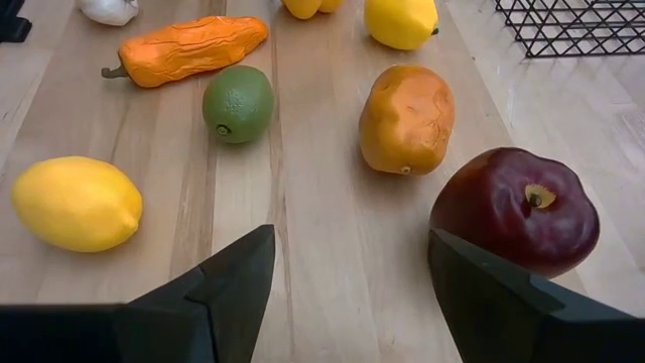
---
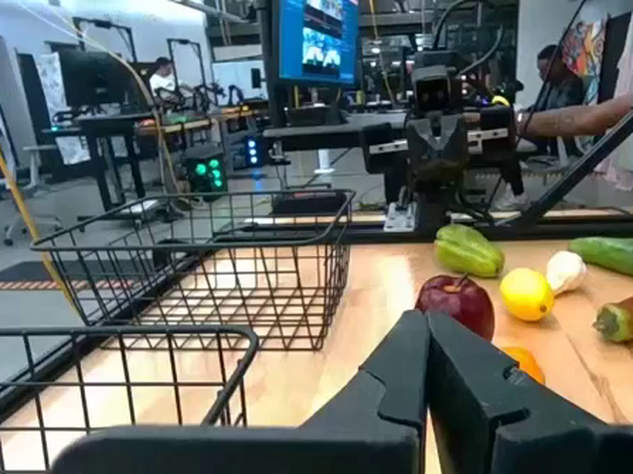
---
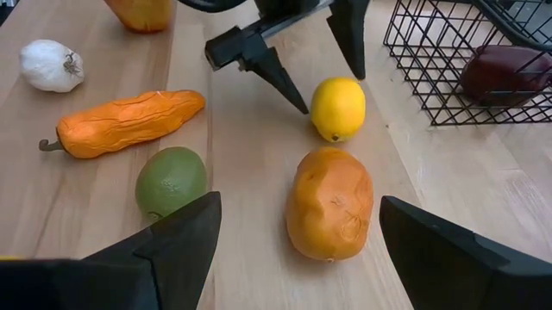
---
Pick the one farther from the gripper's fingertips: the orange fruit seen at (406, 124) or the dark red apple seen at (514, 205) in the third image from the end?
the orange fruit
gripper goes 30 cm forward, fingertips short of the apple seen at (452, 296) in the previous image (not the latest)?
no
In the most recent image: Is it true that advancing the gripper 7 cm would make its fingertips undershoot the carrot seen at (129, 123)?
yes
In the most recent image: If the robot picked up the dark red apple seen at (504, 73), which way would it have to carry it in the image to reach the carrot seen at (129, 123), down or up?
down
